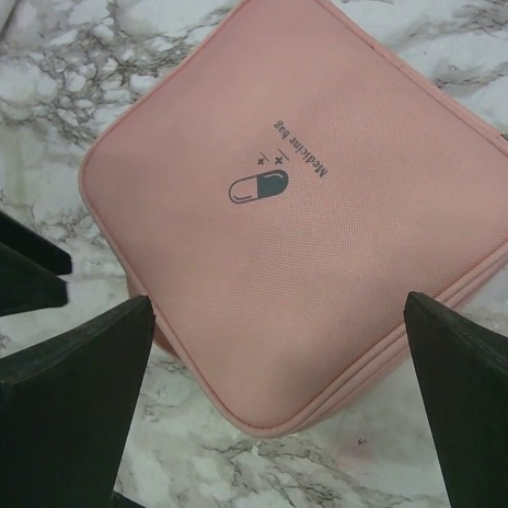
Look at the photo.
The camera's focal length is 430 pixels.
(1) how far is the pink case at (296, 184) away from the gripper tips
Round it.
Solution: 5 inches
